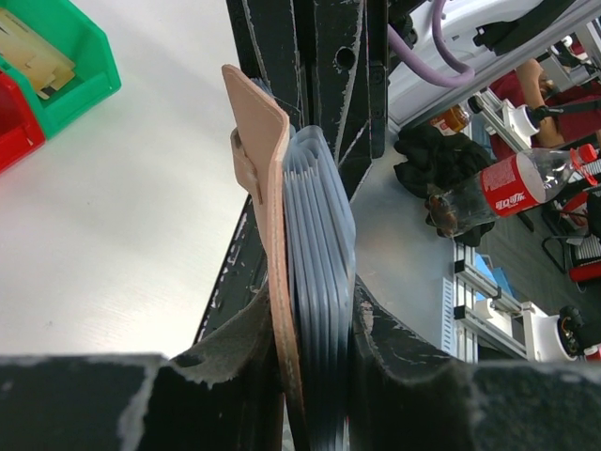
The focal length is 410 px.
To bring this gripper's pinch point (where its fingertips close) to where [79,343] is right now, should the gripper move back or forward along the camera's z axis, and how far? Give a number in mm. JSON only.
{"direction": "forward", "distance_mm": 262}

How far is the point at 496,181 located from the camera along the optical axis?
0.755 meters

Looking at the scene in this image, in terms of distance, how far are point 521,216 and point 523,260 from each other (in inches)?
22.22

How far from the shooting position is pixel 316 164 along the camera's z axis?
10.4 centimetres

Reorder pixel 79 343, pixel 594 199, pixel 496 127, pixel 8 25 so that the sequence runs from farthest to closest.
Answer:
1. pixel 594 199
2. pixel 496 127
3. pixel 8 25
4. pixel 79 343

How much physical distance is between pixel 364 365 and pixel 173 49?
25.58 inches

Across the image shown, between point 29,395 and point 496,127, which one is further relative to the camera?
point 496,127

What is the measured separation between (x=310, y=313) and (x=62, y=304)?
1.344 ft

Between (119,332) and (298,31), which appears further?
(119,332)

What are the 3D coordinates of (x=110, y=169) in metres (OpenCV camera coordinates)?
(-0.225, -0.066, 0.492)

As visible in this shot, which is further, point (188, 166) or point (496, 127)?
point (496, 127)

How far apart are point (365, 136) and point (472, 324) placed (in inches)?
29.84

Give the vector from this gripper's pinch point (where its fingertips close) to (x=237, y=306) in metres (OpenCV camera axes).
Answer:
(-0.087, 0.086, 0.383)

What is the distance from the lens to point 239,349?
0.262ft

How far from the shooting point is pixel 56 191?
0.448 meters

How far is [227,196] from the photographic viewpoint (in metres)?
0.583

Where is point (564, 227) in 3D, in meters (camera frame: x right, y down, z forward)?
(2.829, 0.025, 4.176)

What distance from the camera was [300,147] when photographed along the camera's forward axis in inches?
4.33

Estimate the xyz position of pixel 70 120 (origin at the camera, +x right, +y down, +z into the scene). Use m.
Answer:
(-0.252, -0.115, 0.458)

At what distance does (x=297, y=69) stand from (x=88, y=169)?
1.285ft

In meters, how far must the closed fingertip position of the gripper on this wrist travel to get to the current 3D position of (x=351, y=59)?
0.090

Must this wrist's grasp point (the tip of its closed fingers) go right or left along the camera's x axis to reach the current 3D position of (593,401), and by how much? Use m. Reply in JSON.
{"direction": "right", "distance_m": 0.017}

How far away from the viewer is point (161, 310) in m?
0.472

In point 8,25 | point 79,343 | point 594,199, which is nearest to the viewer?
point 79,343

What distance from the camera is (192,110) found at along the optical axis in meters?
0.598

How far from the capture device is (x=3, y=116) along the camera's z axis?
40.8cm

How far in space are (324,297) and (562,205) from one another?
16.086ft
